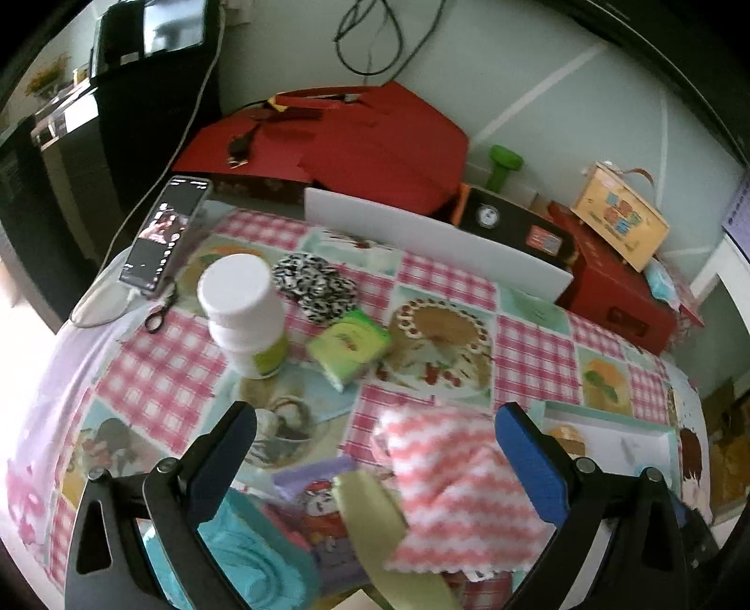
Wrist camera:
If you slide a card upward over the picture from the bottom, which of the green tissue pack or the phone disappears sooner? the green tissue pack
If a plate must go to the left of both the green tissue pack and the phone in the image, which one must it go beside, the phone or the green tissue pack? the phone
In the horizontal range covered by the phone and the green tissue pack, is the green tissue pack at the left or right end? right
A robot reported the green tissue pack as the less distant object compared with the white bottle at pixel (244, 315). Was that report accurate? no
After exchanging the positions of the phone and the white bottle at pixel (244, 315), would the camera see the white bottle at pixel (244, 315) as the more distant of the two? yes
